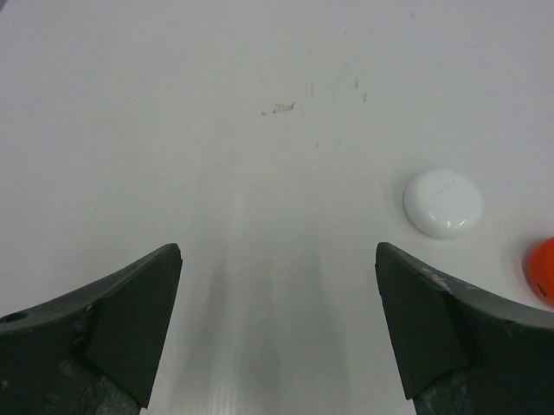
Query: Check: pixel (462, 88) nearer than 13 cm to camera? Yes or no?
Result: No.
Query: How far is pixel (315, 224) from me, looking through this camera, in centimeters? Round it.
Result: Depth: 22 cm.
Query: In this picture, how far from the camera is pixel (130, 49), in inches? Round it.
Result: It's 12 in away.
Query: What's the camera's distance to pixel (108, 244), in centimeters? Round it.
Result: The depth is 22 cm.
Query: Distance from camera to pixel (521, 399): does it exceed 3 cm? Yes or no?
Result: Yes.
